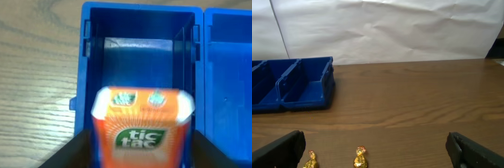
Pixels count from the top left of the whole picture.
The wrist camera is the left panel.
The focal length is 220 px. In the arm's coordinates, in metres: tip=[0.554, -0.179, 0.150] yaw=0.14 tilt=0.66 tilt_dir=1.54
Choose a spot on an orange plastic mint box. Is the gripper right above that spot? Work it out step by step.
Orange plastic mint box: pixel (141, 132)
Going straight down, the gripper lands at: (137, 143)
Gap right in the picture: about 0.000 m
Gap up in the picture: about 0.007 m
Picture right, in the arm's axes = (cos(yaw), sin(yaw)) = (cos(0.14), sin(0.14)) = (0.990, 0.140)
Picture up, in the arm's axes = (-sin(yaw), cos(yaw)) = (-0.140, 0.990)
Move = gap right * picture right + gap up * picture up = 0.000 * (0.990, 0.140) + 0.007 * (-0.140, 0.990) = (-0.001, 0.007) m
New position = tip + move = (0.554, -0.179) + (-0.001, 0.007) = (0.553, -0.172) m
Distance to move = sqrt((-0.001)^2 + 0.007^2) = 0.007 m
Lined up (within 0.02 m)? 0.007 < 0.02, so yes
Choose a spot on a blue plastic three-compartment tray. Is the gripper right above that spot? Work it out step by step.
Blue plastic three-compartment tray: pixel (141, 7)
Going straight down, the gripper lands at: (137, 143)
Gap right in the picture: about 0.006 m
Gap up in the picture: about 0.095 m
Picture right, in the arm's axes = (cos(yaw), sin(yaw)) = (cos(0.14), sin(0.14)) = (0.990, 0.140)
Picture up, in the arm's axes = (-sin(yaw), cos(yaw)) = (-0.140, 0.990)
Move = gap right * picture right + gap up * picture up = 0.006 * (0.990, 0.140) + 0.095 * (-0.140, 0.990) = (-0.007, 0.095) m
New position = tip + move = (0.554, -0.179) + (-0.007, 0.095) = (0.547, -0.084) m
Distance to move = sqrt((-0.007)^2 + 0.095^2) = 0.095 m
Lined up (within 0.02 m)? 0.095 >= 0.02, so no
